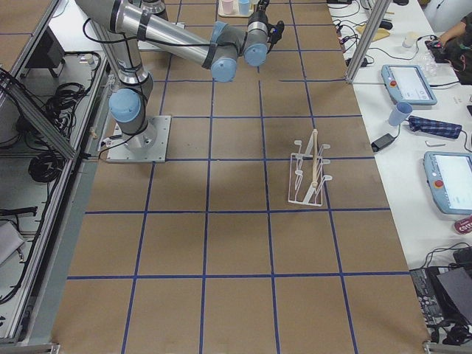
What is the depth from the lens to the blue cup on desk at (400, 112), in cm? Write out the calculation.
Edge pixels: (395, 124), (406, 101)
True size ~ 12.4 cm
Apparent size = sqrt((406 - 395)**2 + (124 - 101)**2) = 25 px
Focal length ~ 270 px
Depth = focal length * true size / apparent size = 270 * 12.4 / 25 = 133.9 cm
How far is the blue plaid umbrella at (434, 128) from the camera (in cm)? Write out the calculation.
Edge pixels: (409, 122), (459, 133)
True size ~ 23.4 cm
Apparent size = sqrt((459 - 409)**2 + (133 - 122)**2) = 51 px
Depth = focal length * true size / apparent size = 270 * 23.4 / 51 = 123.9 cm
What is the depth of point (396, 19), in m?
1.804
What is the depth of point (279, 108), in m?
1.320
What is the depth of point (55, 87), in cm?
230.1
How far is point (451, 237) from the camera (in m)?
1.080
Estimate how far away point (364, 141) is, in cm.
122.1
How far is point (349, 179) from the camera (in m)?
1.123
